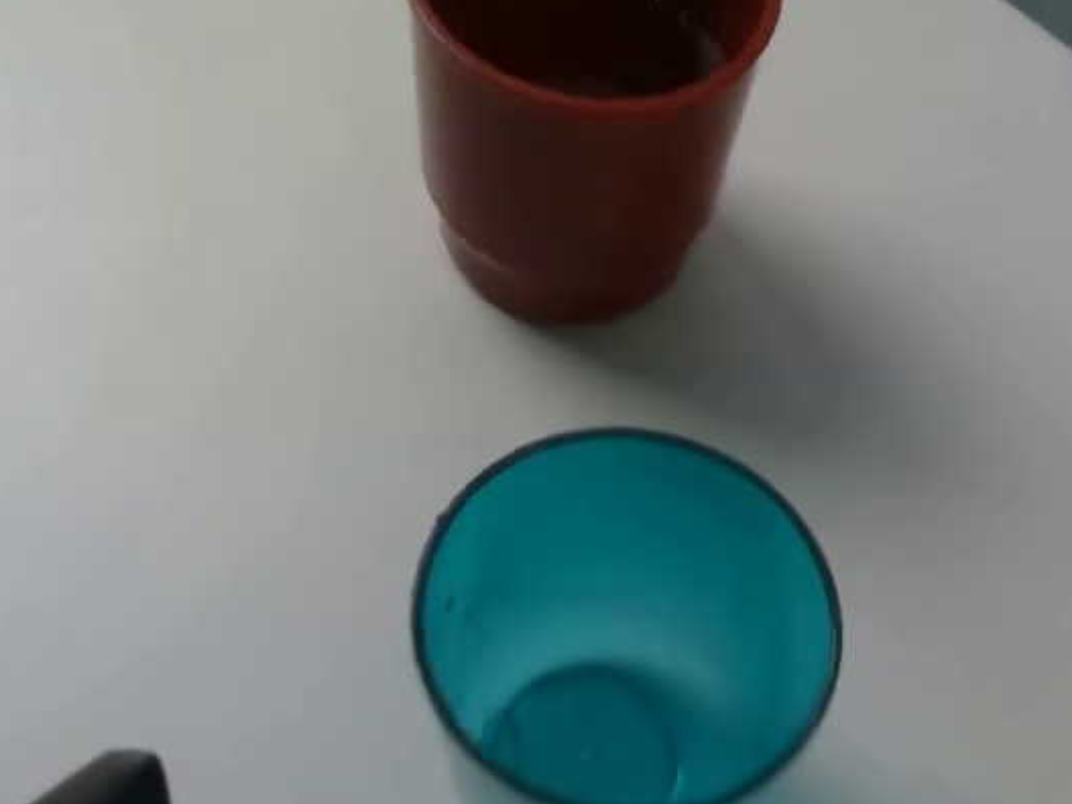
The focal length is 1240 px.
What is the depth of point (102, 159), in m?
0.334
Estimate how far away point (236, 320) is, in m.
0.323
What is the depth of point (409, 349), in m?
0.325
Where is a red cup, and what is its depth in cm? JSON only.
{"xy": [590, 131], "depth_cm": 25.8}
